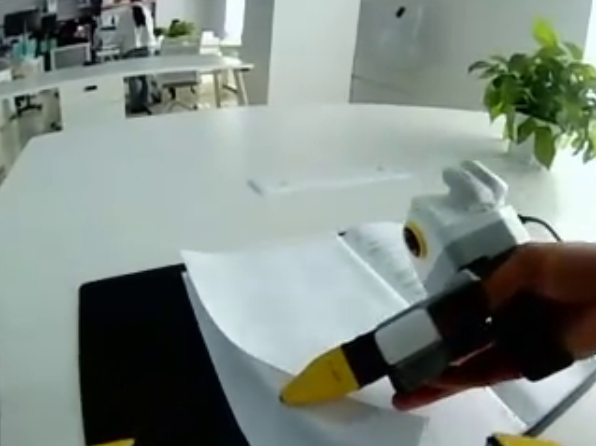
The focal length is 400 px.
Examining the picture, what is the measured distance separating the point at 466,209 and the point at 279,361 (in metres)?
0.178

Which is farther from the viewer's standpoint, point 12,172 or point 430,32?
point 430,32

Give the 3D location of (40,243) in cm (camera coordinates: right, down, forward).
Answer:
(-32.9, 1.7, 42.5)

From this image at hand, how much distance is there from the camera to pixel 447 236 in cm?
22.4

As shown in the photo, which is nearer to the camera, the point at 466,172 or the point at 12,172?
the point at 466,172

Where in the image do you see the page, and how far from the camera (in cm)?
(269, 305), 35.1 cm

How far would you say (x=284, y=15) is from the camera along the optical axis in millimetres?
2594

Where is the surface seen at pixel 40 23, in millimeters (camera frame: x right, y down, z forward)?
(-3538, -2859, 4060)

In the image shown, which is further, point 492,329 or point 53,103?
point 53,103

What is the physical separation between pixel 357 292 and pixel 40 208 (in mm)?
484

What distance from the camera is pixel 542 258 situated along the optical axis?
19.1 cm

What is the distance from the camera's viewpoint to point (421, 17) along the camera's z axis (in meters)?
2.889

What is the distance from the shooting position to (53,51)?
10.795ft

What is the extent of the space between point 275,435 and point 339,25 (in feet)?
10.190

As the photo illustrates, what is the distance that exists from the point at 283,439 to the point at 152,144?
685 mm

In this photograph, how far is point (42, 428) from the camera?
0.211 m

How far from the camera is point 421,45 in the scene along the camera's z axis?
2.993m

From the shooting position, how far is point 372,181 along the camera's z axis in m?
0.643
